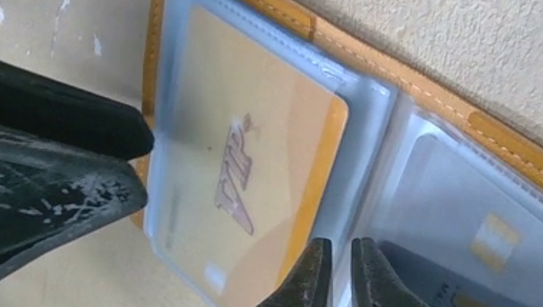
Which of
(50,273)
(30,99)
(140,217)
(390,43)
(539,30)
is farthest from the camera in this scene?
(50,273)

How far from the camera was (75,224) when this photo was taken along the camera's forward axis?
15.6cm

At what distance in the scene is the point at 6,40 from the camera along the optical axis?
0.272 meters

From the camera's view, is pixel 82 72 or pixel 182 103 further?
pixel 82 72

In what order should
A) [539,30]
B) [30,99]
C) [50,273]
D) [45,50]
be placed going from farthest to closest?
[50,273]
[45,50]
[30,99]
[539,30]

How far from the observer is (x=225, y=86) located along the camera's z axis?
0.542ft

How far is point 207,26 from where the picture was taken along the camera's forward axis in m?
0.166

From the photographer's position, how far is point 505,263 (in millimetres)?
121

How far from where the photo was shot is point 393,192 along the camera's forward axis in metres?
0.138

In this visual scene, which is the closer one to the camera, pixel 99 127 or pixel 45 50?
pixel 99 127

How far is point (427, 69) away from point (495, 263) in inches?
1.70

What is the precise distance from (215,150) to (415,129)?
0.063 meters

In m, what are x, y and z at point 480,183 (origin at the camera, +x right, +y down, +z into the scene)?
(0.042, 0.006, 0.122)

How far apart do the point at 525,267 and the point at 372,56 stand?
56 mm

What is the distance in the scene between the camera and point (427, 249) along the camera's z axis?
134 mm

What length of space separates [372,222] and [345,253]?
13mm

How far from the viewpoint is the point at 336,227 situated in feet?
0.493

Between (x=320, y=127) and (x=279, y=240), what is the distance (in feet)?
0.119

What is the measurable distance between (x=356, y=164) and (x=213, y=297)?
0.075 m

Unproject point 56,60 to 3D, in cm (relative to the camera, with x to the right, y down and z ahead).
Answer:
(-8.0, -3.4, 24.6)

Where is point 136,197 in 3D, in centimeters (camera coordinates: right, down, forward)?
(-3.3, 1.1, 15.7)

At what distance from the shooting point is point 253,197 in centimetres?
16.7

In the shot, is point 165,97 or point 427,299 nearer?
point 427,299
